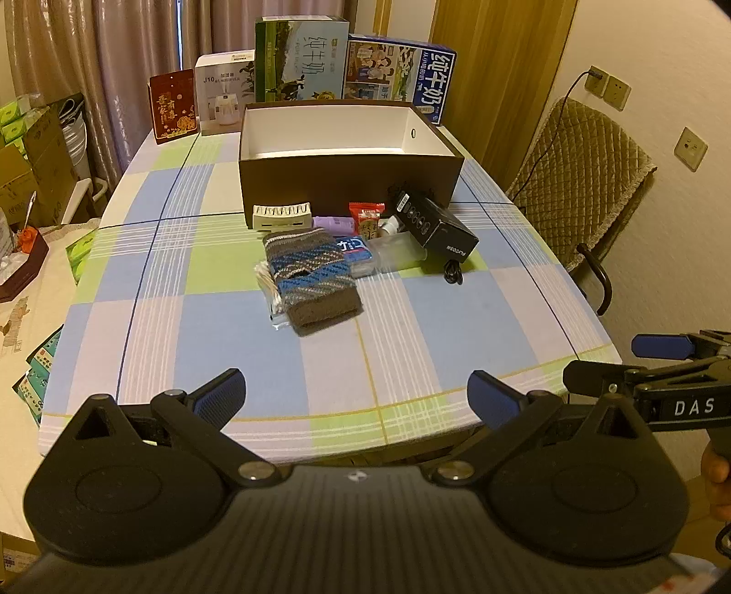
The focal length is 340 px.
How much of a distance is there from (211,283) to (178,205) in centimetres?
20.6

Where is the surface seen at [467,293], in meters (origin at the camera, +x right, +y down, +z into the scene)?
(0.154, 0.005, 0.458)

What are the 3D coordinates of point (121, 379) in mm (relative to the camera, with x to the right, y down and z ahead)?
(-268, 102, 310)

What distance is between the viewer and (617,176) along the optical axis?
691 millimetres

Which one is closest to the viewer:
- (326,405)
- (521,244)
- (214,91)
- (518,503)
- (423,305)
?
(518,503)

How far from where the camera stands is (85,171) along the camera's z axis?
1.21 m

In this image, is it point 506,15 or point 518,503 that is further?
point 506,15

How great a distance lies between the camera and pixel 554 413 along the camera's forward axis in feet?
0.26

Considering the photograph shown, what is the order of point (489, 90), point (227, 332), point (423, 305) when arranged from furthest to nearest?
point (489, 90)
point (423, 305)
point (227, 332)

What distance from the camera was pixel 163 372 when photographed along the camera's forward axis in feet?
1.08

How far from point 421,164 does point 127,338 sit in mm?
474

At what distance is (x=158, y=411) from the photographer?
7.8 cm

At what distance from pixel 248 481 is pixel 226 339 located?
0.34m

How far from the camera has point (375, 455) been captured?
1.040 feet

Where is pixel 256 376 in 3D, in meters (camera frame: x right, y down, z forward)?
(-0.107, 0.092, 0.345)

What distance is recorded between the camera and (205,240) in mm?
474

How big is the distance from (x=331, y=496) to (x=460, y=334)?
382 millimetres

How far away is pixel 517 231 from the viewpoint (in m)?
0.57

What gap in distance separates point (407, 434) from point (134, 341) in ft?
1.09

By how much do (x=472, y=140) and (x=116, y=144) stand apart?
1.70 meters

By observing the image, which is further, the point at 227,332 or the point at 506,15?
the point at 506,15

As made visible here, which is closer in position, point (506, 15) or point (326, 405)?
point (326, 405)

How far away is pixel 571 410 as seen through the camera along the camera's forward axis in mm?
80
